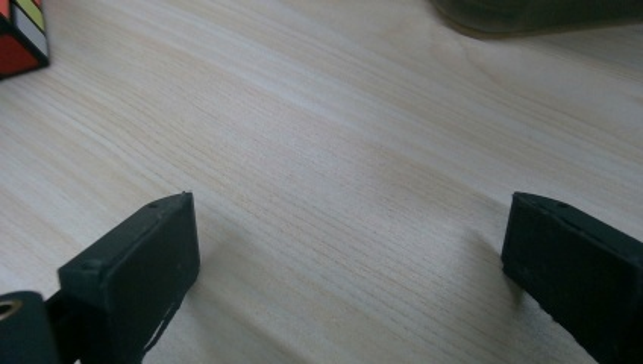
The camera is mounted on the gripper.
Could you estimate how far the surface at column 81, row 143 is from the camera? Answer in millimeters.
121
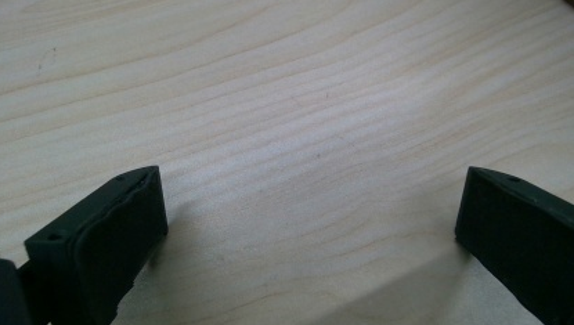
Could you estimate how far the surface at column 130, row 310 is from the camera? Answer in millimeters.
86
